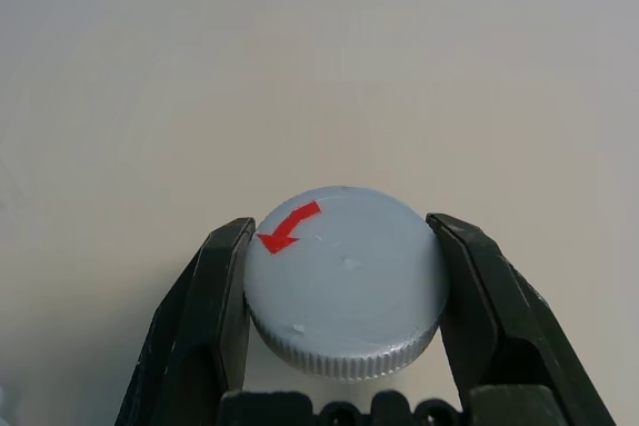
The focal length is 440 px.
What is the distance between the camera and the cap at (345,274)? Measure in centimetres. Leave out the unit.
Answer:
10.5
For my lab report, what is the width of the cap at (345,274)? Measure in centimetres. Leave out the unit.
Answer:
4.9
